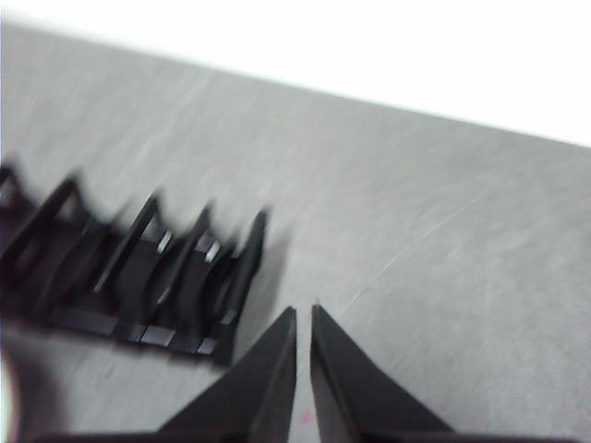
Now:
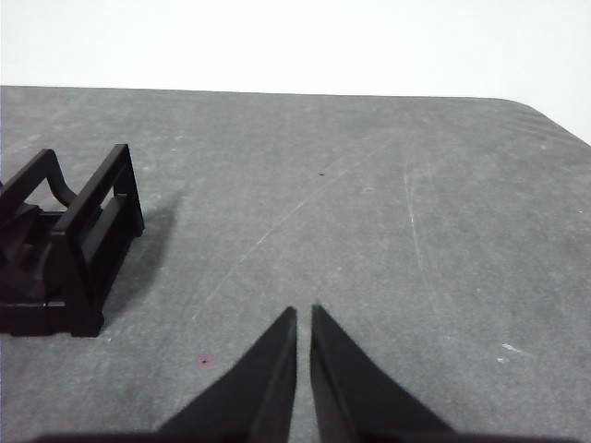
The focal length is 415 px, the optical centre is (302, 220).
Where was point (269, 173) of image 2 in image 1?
[366, 216]
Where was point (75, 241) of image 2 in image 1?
[236, 320]
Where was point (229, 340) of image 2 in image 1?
hidden
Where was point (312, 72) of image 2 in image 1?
[422, 90]
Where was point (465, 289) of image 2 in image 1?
[518, 392]
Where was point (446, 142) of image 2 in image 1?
[537, 205]
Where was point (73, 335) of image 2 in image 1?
[214, 367]
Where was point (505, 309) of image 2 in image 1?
[545, 421]
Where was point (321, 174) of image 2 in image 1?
[413, 227]
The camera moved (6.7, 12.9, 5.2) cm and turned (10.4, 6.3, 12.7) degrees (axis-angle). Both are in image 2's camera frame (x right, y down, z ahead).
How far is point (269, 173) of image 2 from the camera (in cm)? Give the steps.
In image 1: (366, 216)
Lens distortion: small
With the camera's turn undone = (366, 216) rotated by (-10.4, -6.3, -12.7) degrees = (327, 282)
Shift in y = 282 - 173 = 109 px
Pixels from centre = 282 - 220 = 62 px
Depth = (focal length * move down - pixels from centre * move ahead) / shift = (415 * 12.9 - 62 * 5.2) / 109 = (5353.5 - 322.4) / 109 = 5031.1 / 109 = 46.2 cm
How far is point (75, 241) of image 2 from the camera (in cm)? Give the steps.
In image 1: (236, 320)
Lens distortion: small
With the camera's turn undone = (236, 320) rotated by (-10.4, -6.3, -12.7) degrees = (217, 426)
Shift in y = 426 - 241 = 185 px
Pixels from centre = 426 - 220 = 206 px
Depth = (focal length * move down - pixels from centre * move ahead) / shift = (415 * 12.9 - 206 * 5.2) / 185 = (5353.5 - 1071.2) / 185 = 4282.3 / 185 = 23.1 cm
